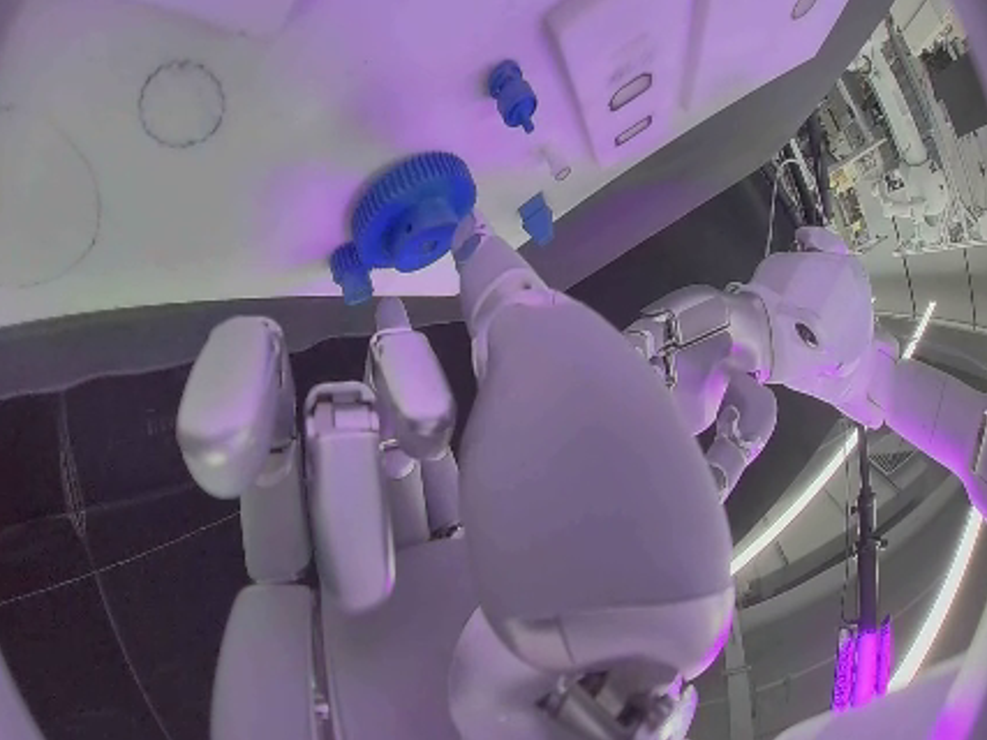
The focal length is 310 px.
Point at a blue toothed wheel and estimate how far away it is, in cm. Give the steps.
Pixel: (410, 218)
Edges: (354, 243), (472, 184)
Size in pixels = √((472 - 354)² + (243 - 184)²) = 132 px
Actual size ≈ 5.7 cm
Distance from the camera = focal length × actual size / size in pixels = 310 × 5.7 / 132 = 13.4 cm
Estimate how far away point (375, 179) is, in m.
0.118
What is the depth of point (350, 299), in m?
0.152
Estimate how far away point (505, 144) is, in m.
0.138
